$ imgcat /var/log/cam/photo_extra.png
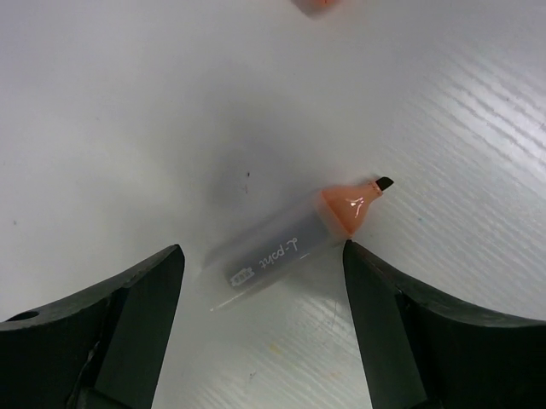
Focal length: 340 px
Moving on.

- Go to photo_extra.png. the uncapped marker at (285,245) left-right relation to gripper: right
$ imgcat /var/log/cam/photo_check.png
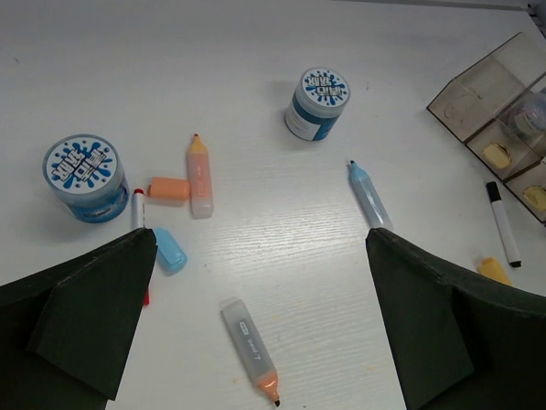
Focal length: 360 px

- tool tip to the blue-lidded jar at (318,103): 0.295 m
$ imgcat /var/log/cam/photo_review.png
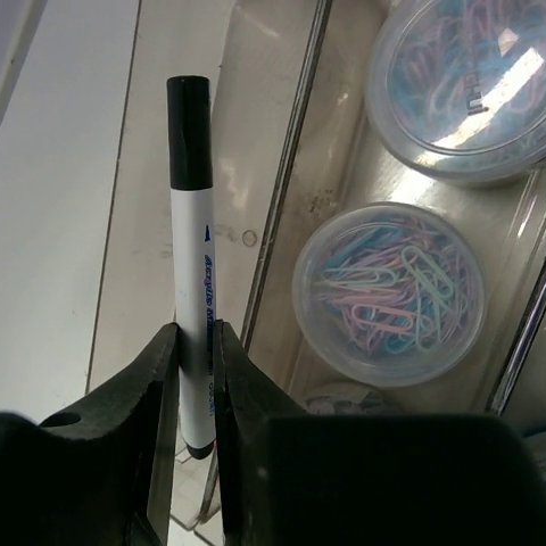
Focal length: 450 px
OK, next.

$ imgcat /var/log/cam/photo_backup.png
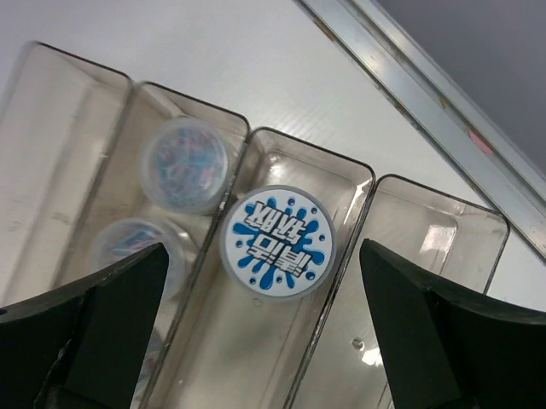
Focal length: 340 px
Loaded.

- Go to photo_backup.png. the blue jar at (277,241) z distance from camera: 0.184 m
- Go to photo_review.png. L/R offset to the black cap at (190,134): left: 0.001 m
